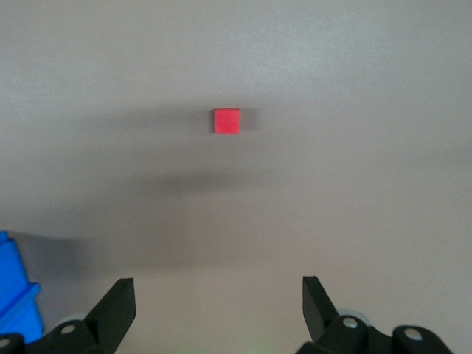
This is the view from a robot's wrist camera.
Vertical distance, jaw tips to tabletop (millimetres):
316
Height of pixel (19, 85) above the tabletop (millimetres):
0
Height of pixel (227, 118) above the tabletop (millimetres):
27
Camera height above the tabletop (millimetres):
453
